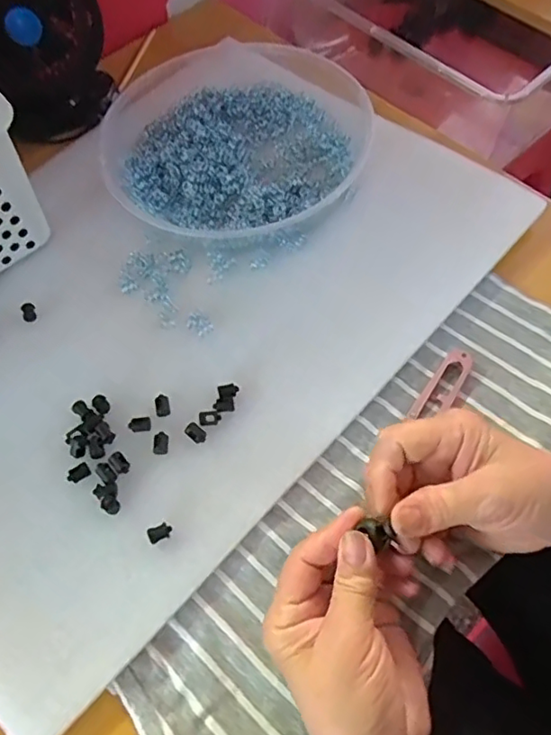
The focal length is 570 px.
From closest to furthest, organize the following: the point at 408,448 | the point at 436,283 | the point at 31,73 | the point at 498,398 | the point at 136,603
1. the point at 408,448
2. the point at 136,603
3. the point at 498,398
4. the point at 436,283
5. the point at 31,73

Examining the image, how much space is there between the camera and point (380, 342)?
43.2 cm

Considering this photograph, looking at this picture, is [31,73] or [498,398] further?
[31,73]

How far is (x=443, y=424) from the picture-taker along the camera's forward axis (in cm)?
31.9

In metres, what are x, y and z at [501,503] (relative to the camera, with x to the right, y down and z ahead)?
(0.117, 0.070, 0.295)

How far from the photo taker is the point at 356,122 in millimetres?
503

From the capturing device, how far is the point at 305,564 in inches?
12.19

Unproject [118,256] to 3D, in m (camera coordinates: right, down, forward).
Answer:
(-0.128, -0.091, 0.468)

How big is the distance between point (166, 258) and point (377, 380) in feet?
0.639

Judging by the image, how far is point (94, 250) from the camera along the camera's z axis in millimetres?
473

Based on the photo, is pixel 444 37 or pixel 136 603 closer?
pixel 136 603

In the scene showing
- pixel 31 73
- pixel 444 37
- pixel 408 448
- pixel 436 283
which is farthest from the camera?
pixel 444 37

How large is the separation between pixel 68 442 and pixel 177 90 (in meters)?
0.356

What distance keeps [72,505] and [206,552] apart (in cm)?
9.1

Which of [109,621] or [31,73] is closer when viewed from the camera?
[109,621]

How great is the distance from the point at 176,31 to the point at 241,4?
0.310 ft

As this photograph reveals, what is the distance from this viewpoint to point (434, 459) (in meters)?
0.321

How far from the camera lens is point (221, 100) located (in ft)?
1.748

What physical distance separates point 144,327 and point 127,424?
0.079 meters

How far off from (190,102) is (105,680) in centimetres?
48.0

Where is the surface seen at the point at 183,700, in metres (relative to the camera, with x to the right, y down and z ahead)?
(-0.053, 0.191, 0.329)

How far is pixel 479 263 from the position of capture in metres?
0.450

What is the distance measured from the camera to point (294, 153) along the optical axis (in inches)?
19.91
